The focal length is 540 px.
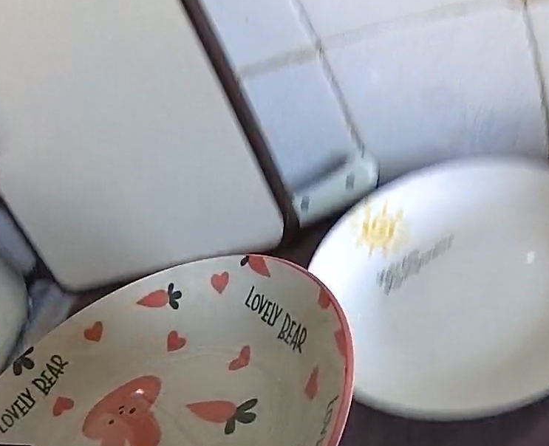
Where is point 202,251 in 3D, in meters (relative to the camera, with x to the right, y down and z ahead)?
(-0.059, 0.023, 0.448)

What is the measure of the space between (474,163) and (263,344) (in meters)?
0.23

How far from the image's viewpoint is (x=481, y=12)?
338mm

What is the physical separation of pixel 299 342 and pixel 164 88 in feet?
0.86

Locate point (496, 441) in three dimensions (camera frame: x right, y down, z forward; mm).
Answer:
(108, 101, 233)

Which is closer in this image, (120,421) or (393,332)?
(120,421)

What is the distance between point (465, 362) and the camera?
10.59 inches

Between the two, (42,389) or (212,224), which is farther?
(212,224)

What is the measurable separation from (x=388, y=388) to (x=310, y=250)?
15.6cm

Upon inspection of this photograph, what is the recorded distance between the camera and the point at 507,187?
0.33m

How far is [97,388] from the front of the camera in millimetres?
214

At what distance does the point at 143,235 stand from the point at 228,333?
27.6cm

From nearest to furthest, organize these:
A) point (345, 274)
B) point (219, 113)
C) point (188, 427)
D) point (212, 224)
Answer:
point (188, 427)
point (345, 274)
point (219, 113)
point (212, 224)

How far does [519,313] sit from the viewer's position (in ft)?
0.90

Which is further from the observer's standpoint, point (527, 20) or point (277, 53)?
point (277, 53)

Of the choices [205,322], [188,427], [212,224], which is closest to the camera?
[188,427]

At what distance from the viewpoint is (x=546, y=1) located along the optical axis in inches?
12.53

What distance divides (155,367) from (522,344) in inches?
7.15

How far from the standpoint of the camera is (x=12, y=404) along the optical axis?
0.21 m

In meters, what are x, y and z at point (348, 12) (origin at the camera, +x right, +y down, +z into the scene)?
(0.050, -0.150, 0.364)

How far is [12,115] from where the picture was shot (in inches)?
16.81

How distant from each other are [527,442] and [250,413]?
145 millimetres

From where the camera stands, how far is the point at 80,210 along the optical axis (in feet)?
1.52
